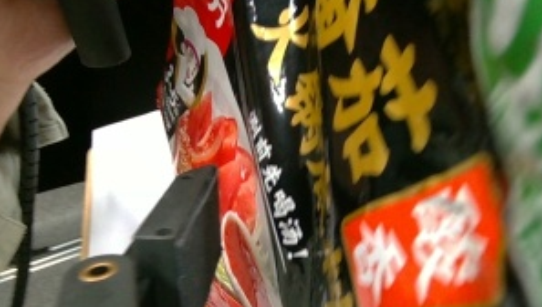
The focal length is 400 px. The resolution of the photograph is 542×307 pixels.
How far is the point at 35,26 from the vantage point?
0.183 metres

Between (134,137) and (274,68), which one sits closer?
(274,68)

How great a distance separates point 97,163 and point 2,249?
0.566 feet

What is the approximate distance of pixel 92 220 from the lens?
0.335 metres

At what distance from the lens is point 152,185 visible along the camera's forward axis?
14.10 inches

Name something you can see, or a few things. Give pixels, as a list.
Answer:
- packet [354,128]

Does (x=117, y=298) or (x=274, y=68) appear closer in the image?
(x=117, y=298)

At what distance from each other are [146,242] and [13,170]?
0.669ft

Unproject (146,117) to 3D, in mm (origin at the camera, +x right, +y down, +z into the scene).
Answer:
(-145, -41, 470)

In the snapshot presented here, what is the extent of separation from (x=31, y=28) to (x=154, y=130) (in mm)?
262

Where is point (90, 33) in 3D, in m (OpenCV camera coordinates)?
(-0.082, -0.054, 0.183)

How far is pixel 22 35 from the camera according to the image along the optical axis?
182mm

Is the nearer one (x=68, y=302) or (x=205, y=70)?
(x=68, y=302)

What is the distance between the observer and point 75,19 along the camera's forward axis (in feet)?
0.593

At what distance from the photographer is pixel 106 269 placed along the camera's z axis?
0.225 feet

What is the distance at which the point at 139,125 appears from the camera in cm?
45.9

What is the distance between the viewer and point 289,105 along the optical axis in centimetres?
10.6

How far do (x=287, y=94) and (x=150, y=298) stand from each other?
6.0 cm
